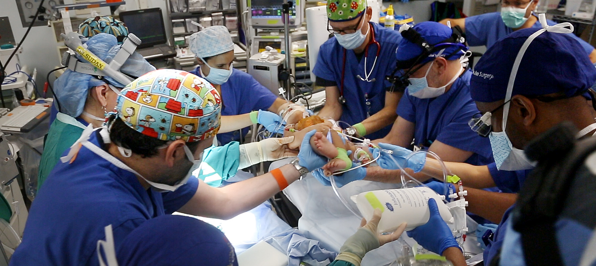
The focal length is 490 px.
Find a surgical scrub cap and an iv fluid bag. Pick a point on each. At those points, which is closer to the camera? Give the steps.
Surgical scrub cap: pixel (170, 106), depth ~ 94.9 cm
Iv fluid bag: pixel (401, 206), depth ~ 114.1 cm
Depths: 94.9 < 114.1
Answer: surgical scrub cap
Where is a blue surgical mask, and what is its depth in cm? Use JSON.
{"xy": [507, 150], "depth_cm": 107.6}
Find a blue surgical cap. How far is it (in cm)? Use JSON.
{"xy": [82, 83], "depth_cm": 127.6}
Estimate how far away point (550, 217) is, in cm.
53.6
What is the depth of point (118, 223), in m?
0.890
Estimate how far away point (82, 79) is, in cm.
128.0
